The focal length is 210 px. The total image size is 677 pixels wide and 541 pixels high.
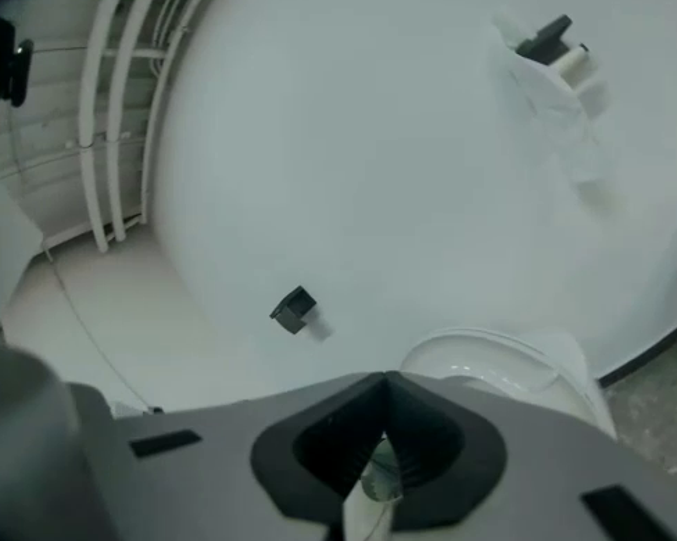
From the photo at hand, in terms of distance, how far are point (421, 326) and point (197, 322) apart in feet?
5.617

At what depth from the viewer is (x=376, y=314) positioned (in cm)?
74.9

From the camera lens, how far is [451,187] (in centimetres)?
45.6

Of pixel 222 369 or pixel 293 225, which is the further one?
pixel 222 369

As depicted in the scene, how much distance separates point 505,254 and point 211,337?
76.39 inches

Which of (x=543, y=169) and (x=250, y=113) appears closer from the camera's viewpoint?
(x=543, y=169)

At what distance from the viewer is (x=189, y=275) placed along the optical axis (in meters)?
1.489

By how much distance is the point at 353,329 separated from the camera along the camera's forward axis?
84.3cm

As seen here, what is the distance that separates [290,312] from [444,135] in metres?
0.784

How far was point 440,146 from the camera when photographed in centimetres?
42.8

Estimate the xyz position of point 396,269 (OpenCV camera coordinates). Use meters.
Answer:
(0.179, -0.002, 0.633)

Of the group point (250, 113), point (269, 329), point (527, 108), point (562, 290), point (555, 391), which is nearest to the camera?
point (555, 391)

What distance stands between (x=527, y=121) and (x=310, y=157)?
60.8cm

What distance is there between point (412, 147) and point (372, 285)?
0.443 meters

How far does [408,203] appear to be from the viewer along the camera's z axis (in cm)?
53.0

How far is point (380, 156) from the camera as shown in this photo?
0.513m

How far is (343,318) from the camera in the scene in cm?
84.2

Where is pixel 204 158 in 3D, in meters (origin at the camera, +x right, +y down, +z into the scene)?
(-0.661, -0.522, 0.887)

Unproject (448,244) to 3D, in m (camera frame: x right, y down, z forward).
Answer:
(0.300, -0.072, 0.518)

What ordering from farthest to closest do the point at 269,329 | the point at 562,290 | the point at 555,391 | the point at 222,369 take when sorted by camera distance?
1. the point at 222,369
2. the point at 269,329
3. the point at 562,290
4. the point at 555,391

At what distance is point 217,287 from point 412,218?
1.266 meters

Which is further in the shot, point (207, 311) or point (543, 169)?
point (207, 311)

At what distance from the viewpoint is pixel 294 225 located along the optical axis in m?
0.762
